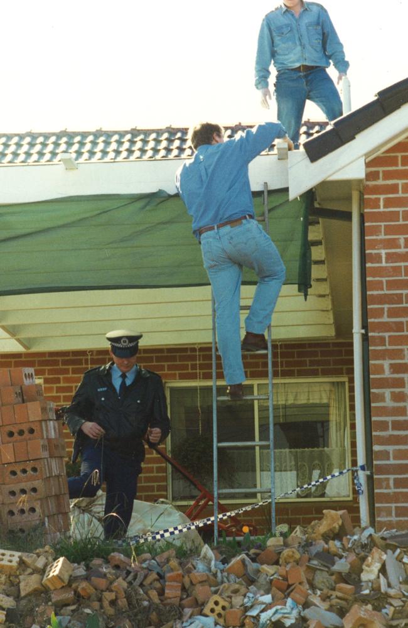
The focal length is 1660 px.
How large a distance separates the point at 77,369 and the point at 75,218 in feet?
20.5

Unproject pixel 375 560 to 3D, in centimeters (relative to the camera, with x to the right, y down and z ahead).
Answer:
(99, 143, 967)

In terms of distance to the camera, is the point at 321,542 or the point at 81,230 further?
the point at 81,230

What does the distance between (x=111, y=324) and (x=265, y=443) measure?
603 centimetres

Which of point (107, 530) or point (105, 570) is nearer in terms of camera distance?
point (105, 570)

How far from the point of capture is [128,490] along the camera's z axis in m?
12.8

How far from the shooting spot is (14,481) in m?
11.2

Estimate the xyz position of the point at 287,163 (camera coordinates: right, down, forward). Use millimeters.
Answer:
(612, -1105, 12223)

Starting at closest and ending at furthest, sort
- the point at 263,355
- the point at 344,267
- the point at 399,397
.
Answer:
the point at 399,397 < the point at 344,267 < the point at 263,355

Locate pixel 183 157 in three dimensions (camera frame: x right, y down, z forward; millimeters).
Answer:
(-153, -1172, 12443)

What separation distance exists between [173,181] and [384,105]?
5.73 feet

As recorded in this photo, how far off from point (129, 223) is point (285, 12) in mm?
2203

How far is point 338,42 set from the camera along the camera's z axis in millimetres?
13419

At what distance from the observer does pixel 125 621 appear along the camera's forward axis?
9.26 m

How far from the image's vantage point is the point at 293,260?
45.3ft

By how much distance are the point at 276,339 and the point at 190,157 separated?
601cm

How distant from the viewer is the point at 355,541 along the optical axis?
1023 centimetres

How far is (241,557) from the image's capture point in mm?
10122

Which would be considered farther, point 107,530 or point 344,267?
point 344,267

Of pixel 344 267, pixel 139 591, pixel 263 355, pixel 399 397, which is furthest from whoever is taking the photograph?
pixel 263 355

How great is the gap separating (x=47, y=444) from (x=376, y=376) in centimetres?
234

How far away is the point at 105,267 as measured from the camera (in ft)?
45.5

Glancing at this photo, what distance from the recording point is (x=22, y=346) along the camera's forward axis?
18.4m
